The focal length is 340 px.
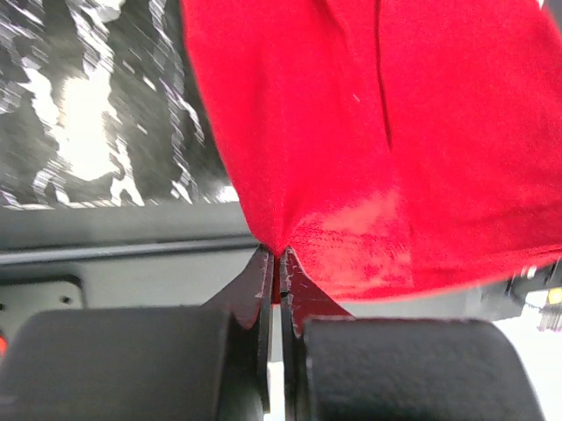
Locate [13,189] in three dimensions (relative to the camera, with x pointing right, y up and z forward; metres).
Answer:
(-0.175, 0.016, 0.220)

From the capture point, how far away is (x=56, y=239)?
9.36 inches

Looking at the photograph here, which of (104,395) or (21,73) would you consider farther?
(21,73)

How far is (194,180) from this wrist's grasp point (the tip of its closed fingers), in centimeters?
12.7

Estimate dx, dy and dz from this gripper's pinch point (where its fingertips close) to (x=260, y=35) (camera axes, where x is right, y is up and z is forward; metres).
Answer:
(-0.011, 0.126, 0.054)

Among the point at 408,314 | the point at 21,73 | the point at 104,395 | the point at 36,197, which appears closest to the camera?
the point at 104,395

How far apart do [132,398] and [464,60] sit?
0.283 meters

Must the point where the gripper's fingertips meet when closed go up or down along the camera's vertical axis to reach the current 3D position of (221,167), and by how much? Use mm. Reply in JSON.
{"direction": "up", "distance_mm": 54}

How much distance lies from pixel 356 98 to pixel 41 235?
0.772ft

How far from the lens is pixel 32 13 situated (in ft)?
0.640

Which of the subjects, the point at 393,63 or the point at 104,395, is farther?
the point at 393,63

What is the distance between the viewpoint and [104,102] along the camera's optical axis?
219mm

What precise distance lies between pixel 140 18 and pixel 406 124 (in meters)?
0.186

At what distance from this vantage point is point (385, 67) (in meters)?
0.233

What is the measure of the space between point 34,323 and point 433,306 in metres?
0.378

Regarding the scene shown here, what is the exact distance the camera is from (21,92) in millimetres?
205

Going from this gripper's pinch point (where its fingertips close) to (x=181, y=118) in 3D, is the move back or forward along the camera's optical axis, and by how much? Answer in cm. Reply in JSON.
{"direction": "forward", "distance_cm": 8.5}

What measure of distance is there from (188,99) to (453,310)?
13.18 inches

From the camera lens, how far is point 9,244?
0.231 m

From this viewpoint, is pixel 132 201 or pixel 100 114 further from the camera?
pixel 132 201

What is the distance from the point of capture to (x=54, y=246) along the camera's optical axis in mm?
240

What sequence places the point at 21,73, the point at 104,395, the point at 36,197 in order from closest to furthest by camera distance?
1. the point at 104,395
2. the point at 21,73
3. the point at 36,197

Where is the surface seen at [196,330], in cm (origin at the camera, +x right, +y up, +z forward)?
(-1.0, -1.4, 4.0)

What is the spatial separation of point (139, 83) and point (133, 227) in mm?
100

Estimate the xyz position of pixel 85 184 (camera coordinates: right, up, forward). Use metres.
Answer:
(-0.134, 0.020, 0.231)

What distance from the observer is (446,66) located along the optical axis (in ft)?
0.787

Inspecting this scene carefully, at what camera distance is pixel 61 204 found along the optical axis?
230 mm
